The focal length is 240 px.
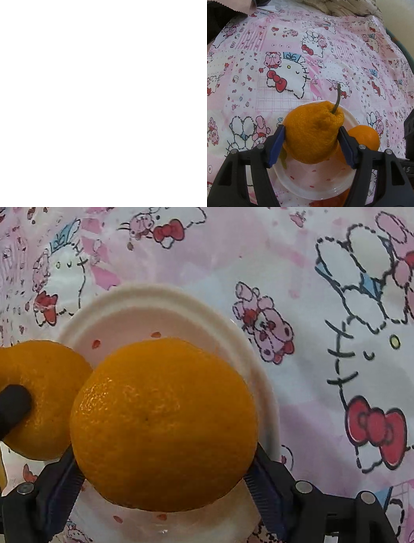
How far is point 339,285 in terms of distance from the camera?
4.43 inches

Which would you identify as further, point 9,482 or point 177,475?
point 9,482

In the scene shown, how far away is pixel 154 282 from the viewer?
157mm

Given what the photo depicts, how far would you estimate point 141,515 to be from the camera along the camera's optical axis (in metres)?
0.159

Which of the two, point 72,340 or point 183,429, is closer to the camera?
point 183,429

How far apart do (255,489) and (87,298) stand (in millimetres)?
196

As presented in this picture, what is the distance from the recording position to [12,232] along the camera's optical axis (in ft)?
0.847

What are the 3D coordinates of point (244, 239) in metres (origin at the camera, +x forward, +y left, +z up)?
(0.133, -0.026, 0.083)

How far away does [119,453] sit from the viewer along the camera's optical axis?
7.2 cm

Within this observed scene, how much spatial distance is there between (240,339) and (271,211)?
9.0cm

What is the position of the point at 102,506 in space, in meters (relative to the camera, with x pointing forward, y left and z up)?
(0.168, 0.083, -0.112)

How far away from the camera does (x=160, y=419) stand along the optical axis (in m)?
0.074

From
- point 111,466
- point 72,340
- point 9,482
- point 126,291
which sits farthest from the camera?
point 9,482

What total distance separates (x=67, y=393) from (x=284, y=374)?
0.121m

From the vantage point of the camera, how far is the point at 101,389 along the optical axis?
0.076 m

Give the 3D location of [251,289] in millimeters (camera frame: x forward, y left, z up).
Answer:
(133, -27, 49)

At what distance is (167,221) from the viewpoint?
5.98 inches

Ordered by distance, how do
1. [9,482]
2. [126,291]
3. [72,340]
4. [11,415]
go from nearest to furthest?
1. [11,415]
2. [126,291]
3. [72,340]
4. [9,482]

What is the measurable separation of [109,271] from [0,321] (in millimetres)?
248

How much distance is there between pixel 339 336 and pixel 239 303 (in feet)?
0.197

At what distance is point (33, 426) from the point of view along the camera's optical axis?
108 millimetres

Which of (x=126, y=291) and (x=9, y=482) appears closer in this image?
(x=126, y=291)

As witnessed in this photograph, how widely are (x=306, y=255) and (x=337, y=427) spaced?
95mm
